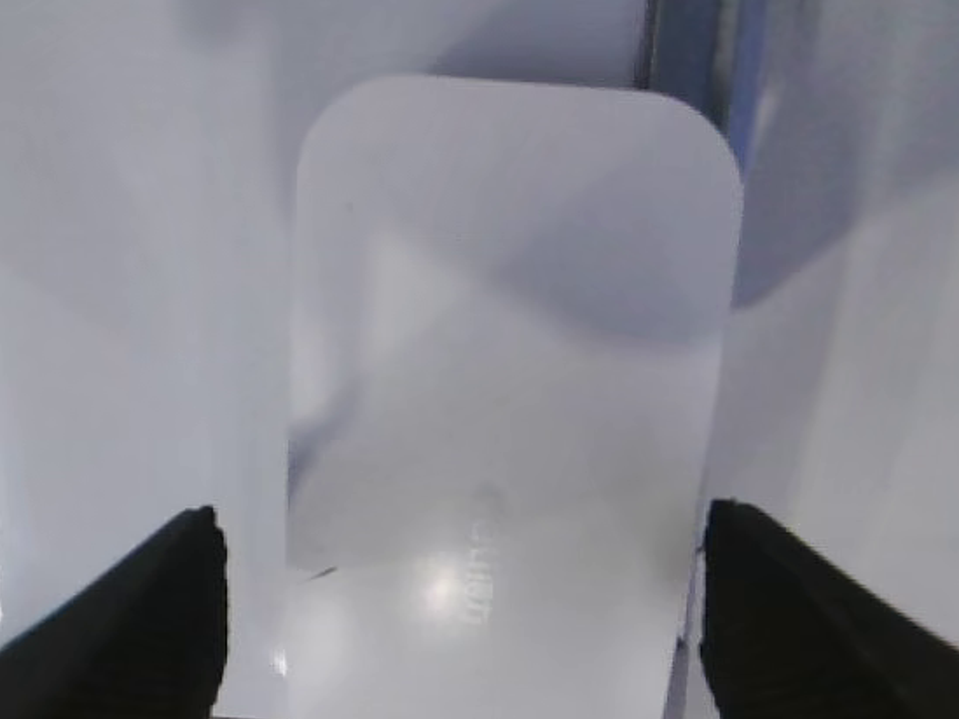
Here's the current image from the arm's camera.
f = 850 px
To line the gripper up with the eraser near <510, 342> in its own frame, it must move 3 centimetres up.
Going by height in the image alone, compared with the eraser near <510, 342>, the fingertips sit lower.
